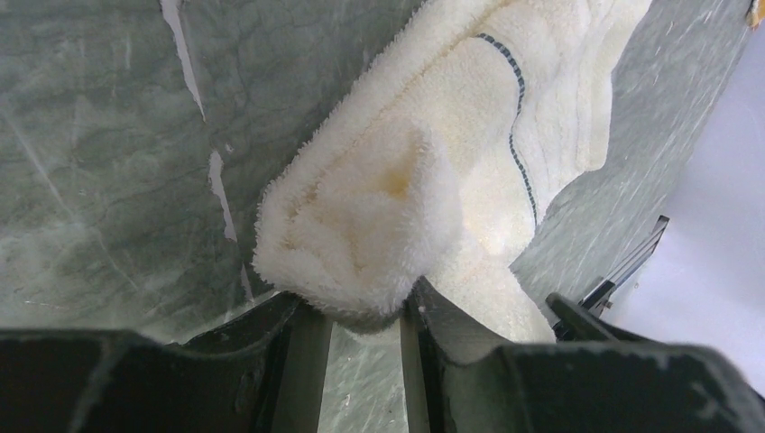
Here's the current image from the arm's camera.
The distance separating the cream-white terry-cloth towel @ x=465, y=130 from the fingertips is 6 cm.
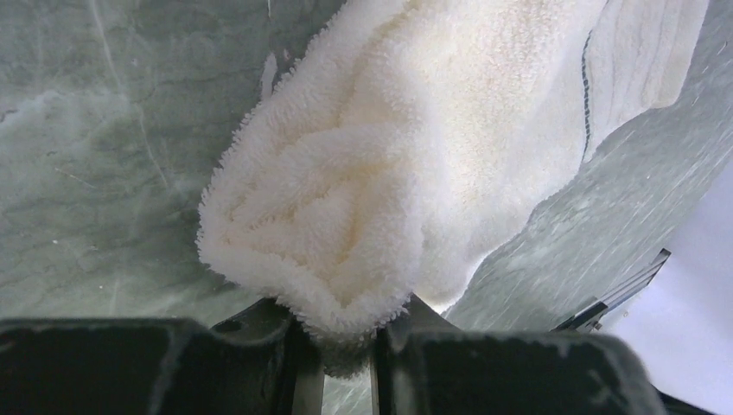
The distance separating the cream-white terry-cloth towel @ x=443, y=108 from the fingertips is 7 cm.
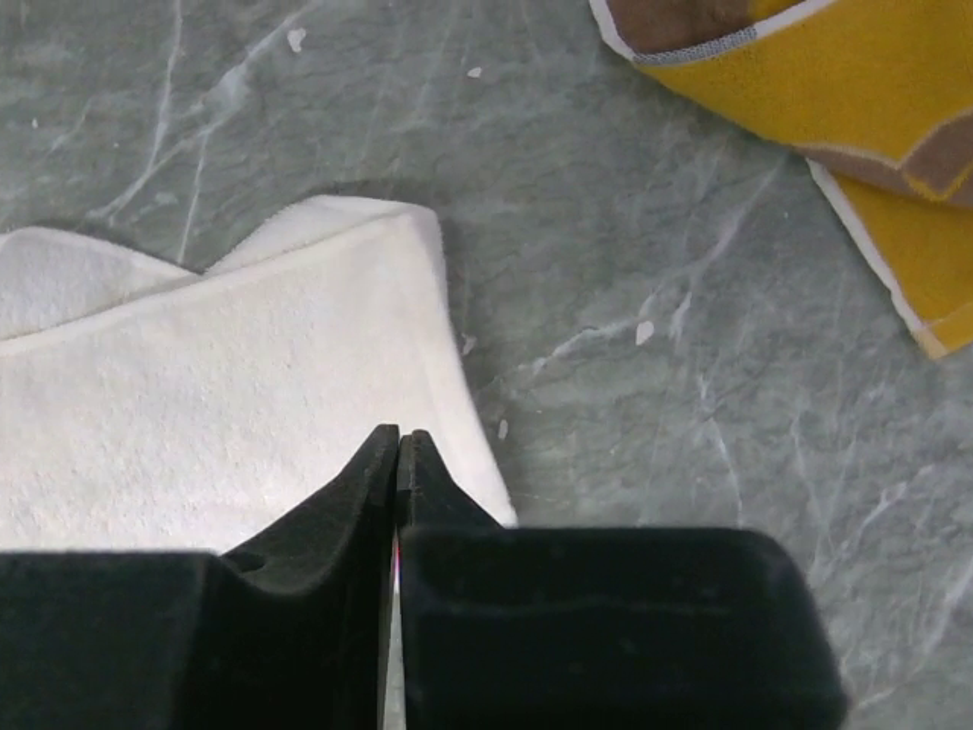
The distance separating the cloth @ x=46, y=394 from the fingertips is 21 cm.
